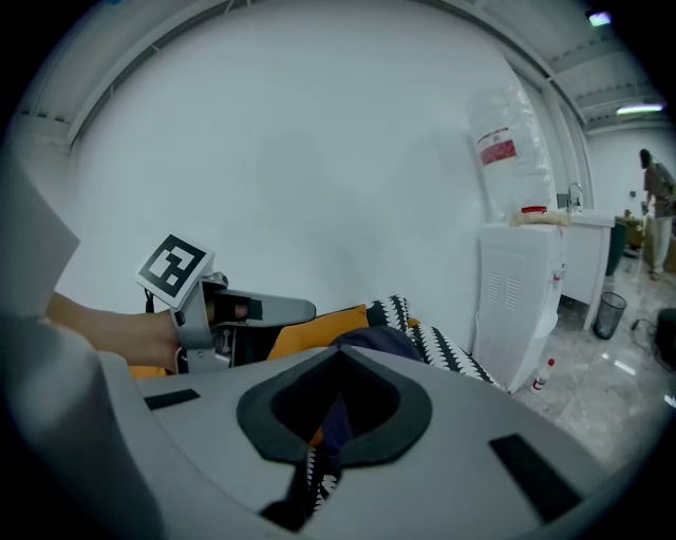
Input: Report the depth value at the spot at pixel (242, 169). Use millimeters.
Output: 456 millimeters.
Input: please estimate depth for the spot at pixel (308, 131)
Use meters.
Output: 0.447 meters.
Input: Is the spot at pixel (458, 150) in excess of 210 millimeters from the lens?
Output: Yes.
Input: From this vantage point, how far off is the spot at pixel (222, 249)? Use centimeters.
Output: 50.8 centimeters.
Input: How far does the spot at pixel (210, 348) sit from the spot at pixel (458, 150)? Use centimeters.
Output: 92.7 centimeters.
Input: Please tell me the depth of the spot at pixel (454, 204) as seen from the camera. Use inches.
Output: 21.2 inches.
